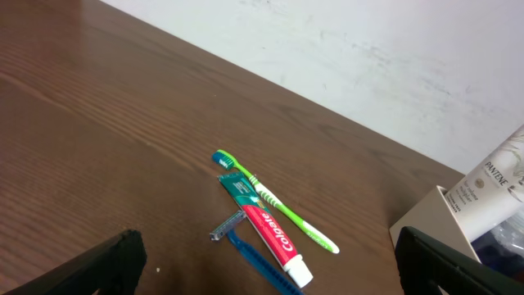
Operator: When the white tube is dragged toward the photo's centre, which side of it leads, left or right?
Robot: Left.
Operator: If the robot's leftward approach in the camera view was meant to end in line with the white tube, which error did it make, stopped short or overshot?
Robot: Overshot.
